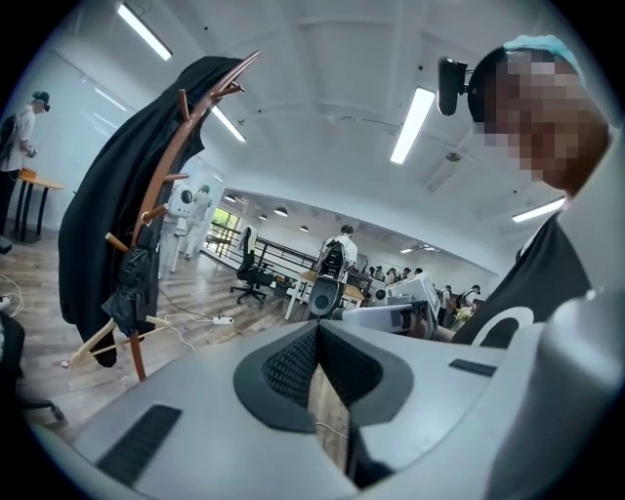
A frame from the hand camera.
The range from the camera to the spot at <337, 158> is 3.1 m.
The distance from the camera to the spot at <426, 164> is 2.3 m.
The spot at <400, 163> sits 1.9 m from the camera.
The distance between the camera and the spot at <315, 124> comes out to 2.2 m.
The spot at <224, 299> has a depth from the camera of 2.0 m.
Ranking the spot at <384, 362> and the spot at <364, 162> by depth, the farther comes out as the spot at <364, 162>.
